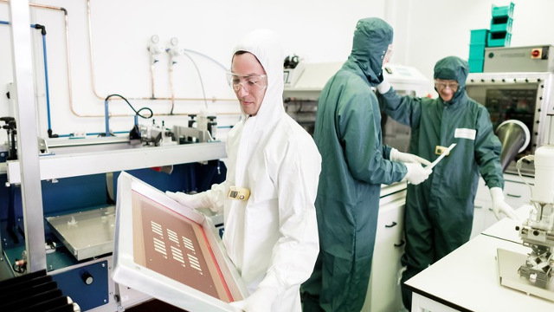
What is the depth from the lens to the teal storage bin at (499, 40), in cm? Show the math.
Edge pixels: (487, 39), (511, 39)
Real span across the view: about 19.5 cm
Apparent span = 511 - 487 = 24 px
Focal length: about 370 px
Distance = focal length * real span / apparent span = 370 * 19.5 / 24 = 300.6 cm
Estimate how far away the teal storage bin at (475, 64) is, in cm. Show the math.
Edge pixels: (468, 63), (483, 63)
Real span across the view: about 13.1 cm
Apparent span = 483 - 468 = 15 px
Distance = focal length * real span / apparent span = 370 * 13.1 / 15 = 323.1 cm
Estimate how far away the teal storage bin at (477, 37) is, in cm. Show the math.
Edge pixels: (469, 36), (488, 36)
Real span across the view: about 15.1 cm
Apparent span = 488 - 469 = 19 px
Distance = focal length * real span / apparent span = 370 * 15.1 / 19 = 294.1 cm
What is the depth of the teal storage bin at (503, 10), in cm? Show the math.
Edge pixels: (491, 9), (514, 9)
Real span across the view: about 18.7 cm
Apparent span = 514 - 491 = 23 px
Distance = focal length * real span / apparent span = 370 * 18.7 / 23 = 300.8 cm
